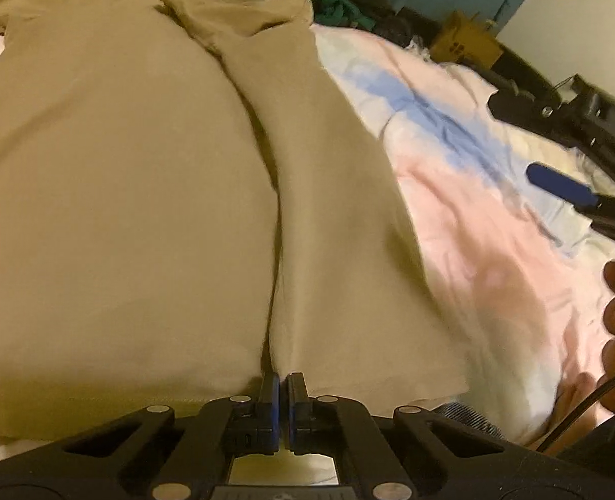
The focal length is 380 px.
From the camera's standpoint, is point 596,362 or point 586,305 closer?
point 596,362

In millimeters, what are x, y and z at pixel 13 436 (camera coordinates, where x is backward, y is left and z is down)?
(-99, 115, 70)

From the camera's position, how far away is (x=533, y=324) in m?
0.286

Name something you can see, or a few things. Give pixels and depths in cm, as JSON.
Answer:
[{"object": "tan T-shirt", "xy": [102, 192], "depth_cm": 18.9}]

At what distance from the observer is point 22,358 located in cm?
11.6

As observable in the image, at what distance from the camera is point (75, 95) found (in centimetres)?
22.7

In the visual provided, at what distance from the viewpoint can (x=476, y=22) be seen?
139.2 cm

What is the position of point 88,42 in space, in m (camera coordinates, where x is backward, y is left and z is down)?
(-0.276, 0.204, -0.208)

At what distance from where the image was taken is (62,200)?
0.175 meters

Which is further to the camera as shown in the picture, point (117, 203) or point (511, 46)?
point (511, 46)

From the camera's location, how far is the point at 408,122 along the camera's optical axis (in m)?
0.453

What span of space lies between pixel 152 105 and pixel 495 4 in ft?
6.627

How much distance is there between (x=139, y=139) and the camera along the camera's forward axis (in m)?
0.225

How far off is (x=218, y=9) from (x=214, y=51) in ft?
0.346

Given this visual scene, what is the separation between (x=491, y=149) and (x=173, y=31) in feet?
1.632

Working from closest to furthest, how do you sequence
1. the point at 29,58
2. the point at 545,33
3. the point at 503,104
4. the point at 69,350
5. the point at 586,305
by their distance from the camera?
1. the point at 69,350
2. the point at 503,104
3. the point at 29,58
4. the point at 586,305
5. the point at 545,33

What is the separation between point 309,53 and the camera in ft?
1.354

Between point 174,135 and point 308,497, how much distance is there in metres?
0.239
